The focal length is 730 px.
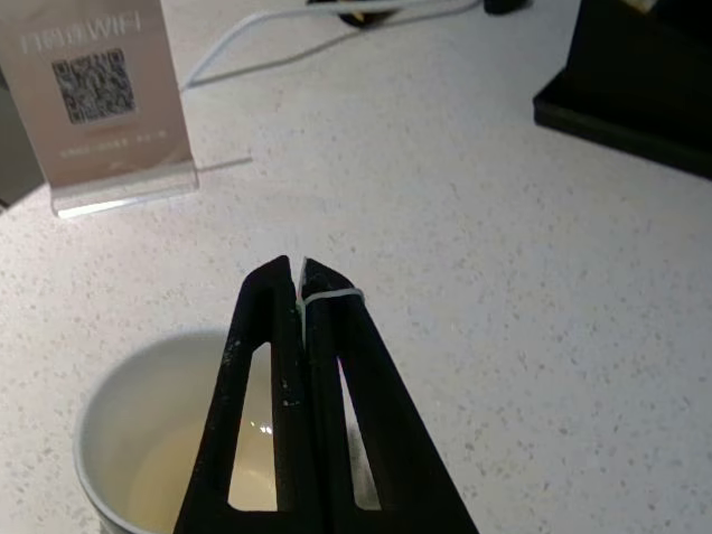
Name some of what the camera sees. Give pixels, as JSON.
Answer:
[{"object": "thin white string", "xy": [330, 294]}]

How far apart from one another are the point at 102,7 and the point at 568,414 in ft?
1.042

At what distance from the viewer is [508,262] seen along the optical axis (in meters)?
0.424

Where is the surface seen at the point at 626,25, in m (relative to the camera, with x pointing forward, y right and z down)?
(0.449, 0.148, -0.134)

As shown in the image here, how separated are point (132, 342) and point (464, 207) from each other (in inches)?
8.31

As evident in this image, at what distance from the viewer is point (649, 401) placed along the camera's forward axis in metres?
0.362

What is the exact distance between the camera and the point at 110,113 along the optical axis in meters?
0.430

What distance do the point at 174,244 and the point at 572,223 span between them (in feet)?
0.758

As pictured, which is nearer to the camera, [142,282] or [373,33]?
[142,282]

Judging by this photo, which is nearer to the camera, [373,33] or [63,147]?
[63,147]

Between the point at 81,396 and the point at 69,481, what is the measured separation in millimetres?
47

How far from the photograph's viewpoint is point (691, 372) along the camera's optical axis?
375 millimetres

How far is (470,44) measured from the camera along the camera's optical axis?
1.909 ft

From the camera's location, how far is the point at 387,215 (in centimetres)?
44.9

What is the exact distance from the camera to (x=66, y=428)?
0.336 metres

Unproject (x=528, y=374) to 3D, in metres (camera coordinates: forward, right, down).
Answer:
(0.371, 0.082, 0.053)

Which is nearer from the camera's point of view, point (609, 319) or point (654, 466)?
point (654, 466)

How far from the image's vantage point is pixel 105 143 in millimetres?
440
